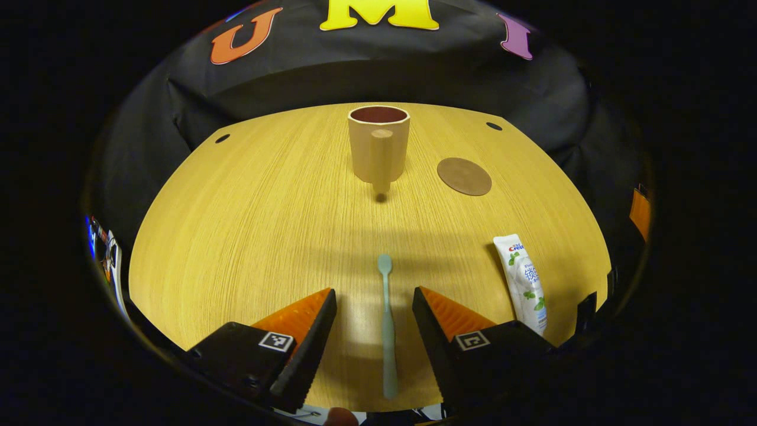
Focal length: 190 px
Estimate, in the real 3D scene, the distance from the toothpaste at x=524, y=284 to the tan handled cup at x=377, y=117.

284 mm

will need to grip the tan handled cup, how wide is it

65 mm

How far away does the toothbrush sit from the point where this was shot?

167 mm

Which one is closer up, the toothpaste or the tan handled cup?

the toothpaste

